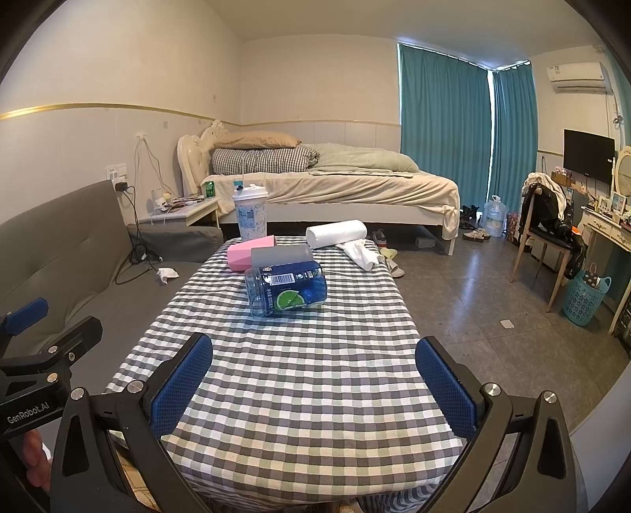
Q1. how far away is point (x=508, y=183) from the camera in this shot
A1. Approx. 8.4 feet

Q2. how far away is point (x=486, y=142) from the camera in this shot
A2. Approx. 8.8 feet

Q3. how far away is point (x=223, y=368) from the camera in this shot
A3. Approx. 0.8 feet

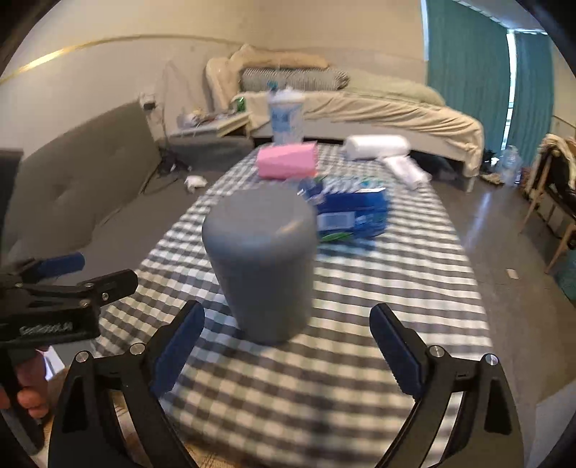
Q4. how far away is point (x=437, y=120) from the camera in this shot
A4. Approx. 3.6 feet

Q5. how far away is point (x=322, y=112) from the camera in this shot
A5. Approx. 4.4 feet

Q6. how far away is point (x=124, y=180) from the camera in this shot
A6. Approx. 2.5 feet

